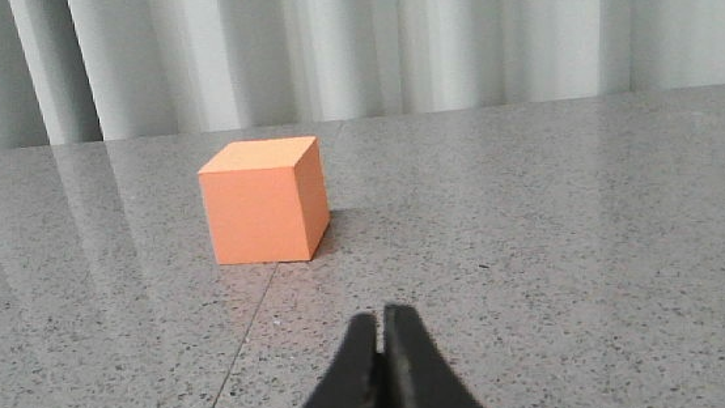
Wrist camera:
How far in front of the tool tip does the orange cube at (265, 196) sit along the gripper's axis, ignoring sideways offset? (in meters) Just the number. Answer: 0.259
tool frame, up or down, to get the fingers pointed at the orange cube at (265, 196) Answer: down
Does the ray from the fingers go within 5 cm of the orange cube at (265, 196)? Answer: nope
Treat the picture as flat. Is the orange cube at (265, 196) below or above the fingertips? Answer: above
